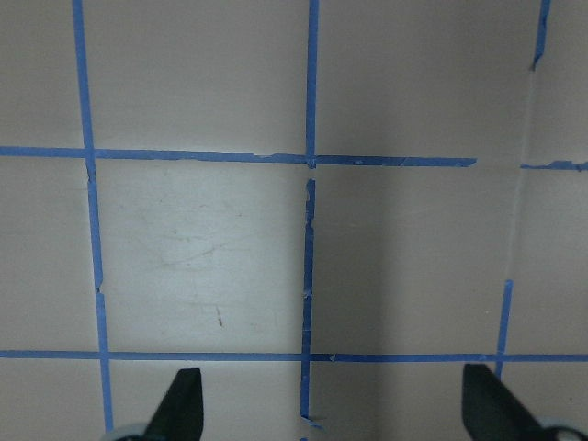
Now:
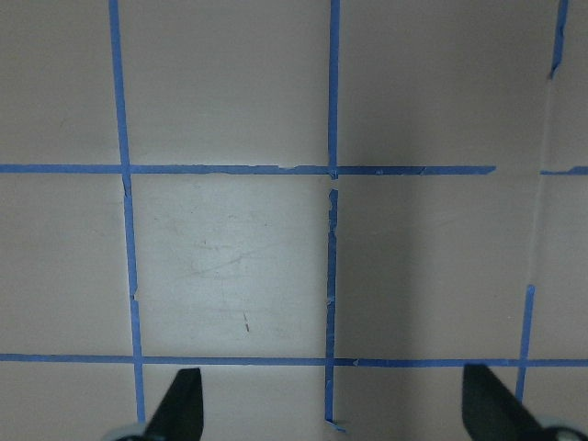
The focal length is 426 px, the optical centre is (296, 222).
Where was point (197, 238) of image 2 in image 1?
[167, 228]
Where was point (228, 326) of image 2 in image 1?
[199, 321]
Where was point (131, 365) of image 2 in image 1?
[97, 361]
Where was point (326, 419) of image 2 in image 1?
[302, 415]
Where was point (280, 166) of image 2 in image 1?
[256, 154]
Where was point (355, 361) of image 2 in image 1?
[331, 356]
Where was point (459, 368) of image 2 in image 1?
[439, 364]
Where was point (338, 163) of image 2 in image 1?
[316, 153]
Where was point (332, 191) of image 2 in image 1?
[309, 181]
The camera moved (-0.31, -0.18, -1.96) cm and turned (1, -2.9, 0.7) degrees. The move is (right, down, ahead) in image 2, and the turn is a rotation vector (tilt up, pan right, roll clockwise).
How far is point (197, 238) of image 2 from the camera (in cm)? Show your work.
Same point in image 1: (167, 228)
Lens distortion: small
With the camera's turn undone = (167, 228) rotated by (-1, 2.9, -0.7) degrees = (190, 237)
Shift in x = 190 - 197 = -7 px, too small to triangulate
Depth ~ 50.5 cm
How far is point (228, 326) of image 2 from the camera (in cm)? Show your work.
Same point in image 1: (199, 321)
Lens distortion: small
With the camera's turn undone = (199, 321) rotated by (-1, 2.9, -0.7) degrees = (222, 329)
Shift in x = 222 - 228 = -6 px, too small to triangulate
Depth ~ 52.5 cm
